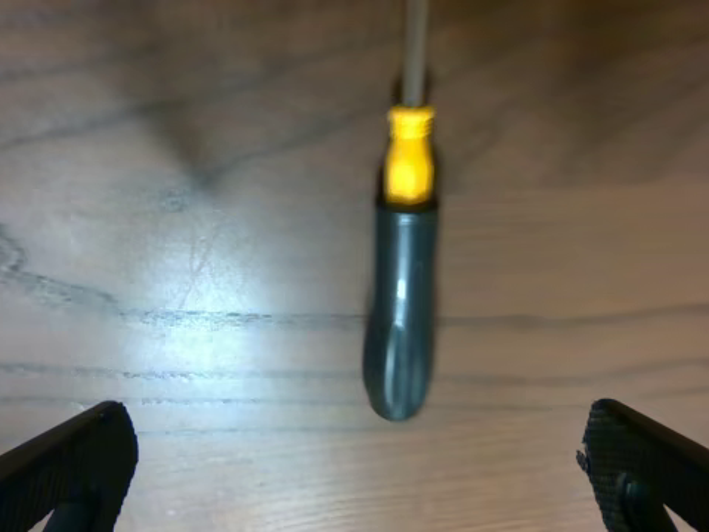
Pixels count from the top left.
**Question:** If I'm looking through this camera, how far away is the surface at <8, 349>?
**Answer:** 0.144 metres

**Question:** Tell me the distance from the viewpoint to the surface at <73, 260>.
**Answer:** 0.133 metres

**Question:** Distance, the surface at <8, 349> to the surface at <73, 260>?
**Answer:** 0.040 metres

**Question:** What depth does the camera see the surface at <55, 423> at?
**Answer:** 0.161 metres

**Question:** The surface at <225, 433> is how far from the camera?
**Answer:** 0.173 metres

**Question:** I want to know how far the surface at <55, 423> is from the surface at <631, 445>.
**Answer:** 0.170 metres

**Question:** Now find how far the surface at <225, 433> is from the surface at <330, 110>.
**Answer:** 0.120 metres

